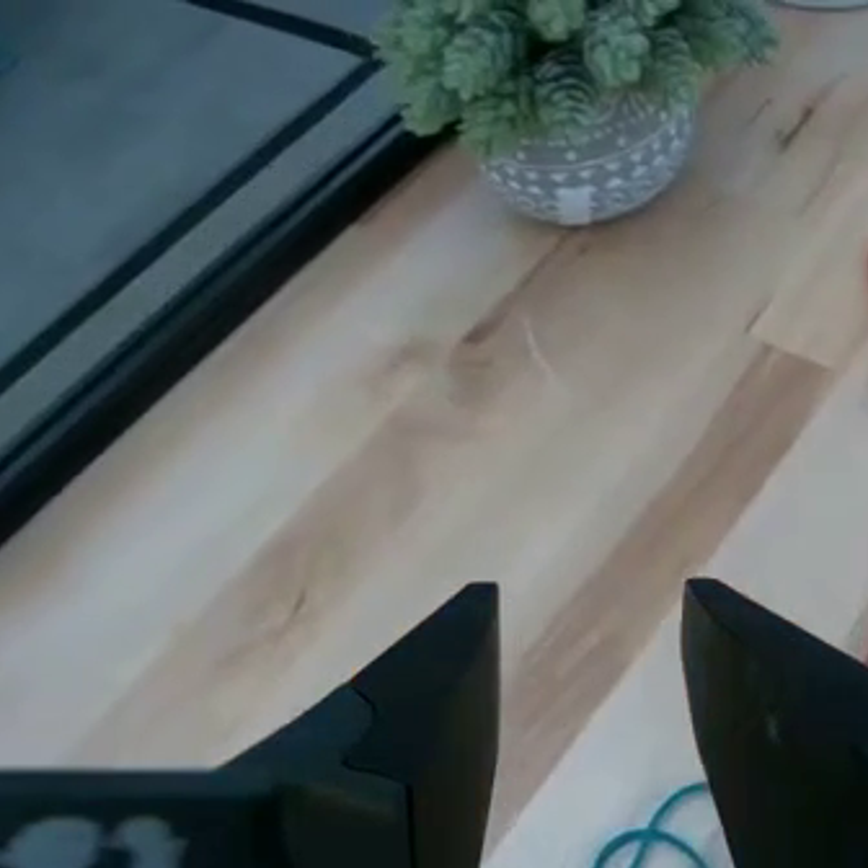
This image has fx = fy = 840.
**Ignoring left-right and up-down, how far ahead of the fingers along the gripper's axis is the spiky green plant ball? I need it in centimetres. Roughly is fine.**
21 centimetres ahead.

**alignment move for the spiky green plant ball? I need it in centimetres. Roughly is fine.**
Move 2 centimetres to the left and 9 centimetres up to align with the spiky green plant ball.

